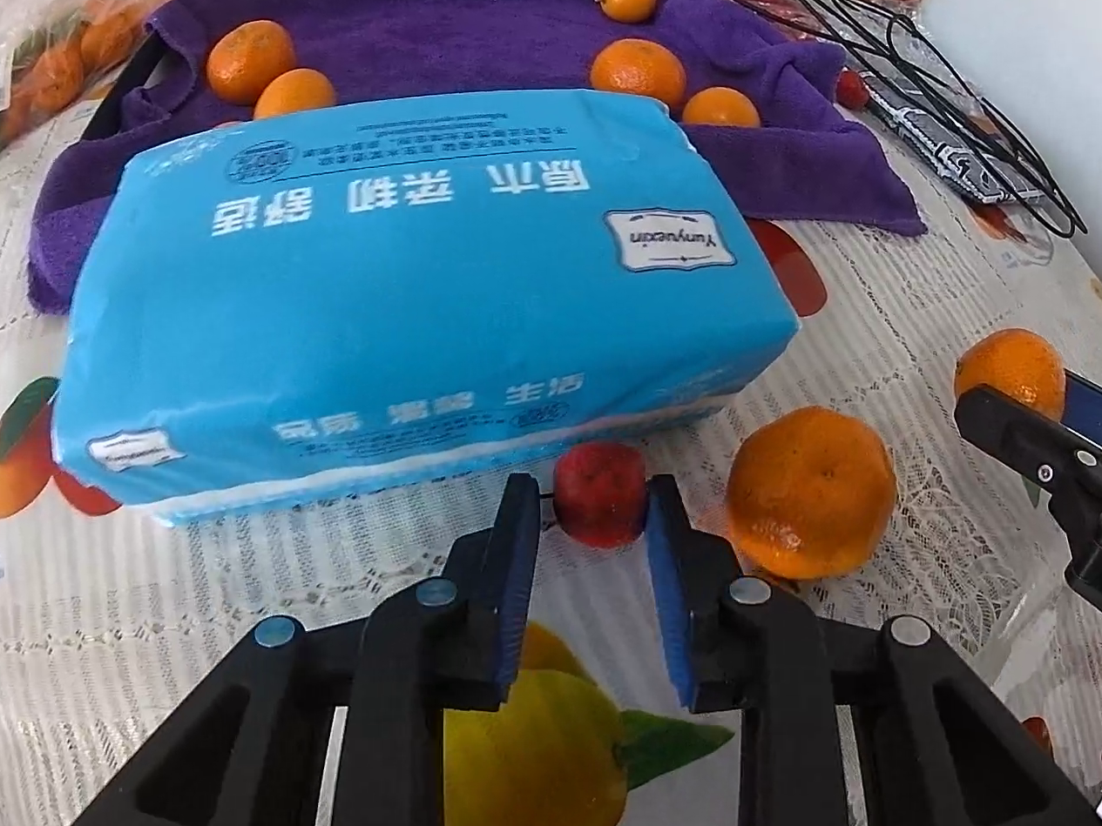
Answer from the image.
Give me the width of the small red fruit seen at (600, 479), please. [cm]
2.0 centimetres.
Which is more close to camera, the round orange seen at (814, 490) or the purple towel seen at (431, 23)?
The round orange.
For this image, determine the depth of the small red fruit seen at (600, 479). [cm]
11.2 centimetres.
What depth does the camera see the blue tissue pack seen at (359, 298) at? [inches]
3.3 inches.
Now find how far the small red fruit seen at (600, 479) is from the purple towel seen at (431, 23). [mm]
273 millimetres.
